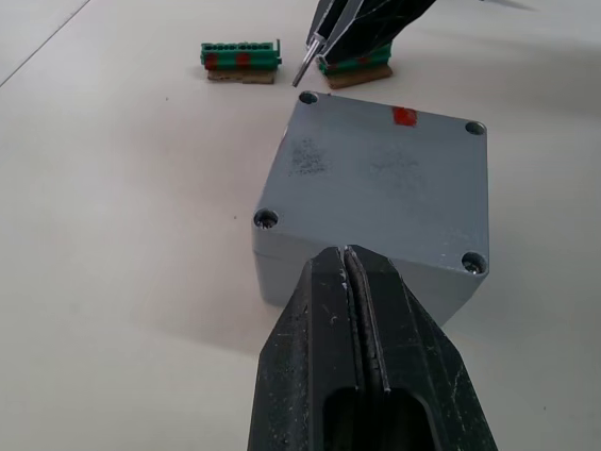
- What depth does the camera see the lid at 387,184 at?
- ~13.6 cm.
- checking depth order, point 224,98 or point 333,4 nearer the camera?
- Point 333,4.
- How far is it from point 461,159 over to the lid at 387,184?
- ~3.0 cm.
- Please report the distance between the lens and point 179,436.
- ~13.5 cm.
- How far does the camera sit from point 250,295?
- ~16.5 cm.
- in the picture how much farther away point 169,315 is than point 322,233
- ~3.5 cm.
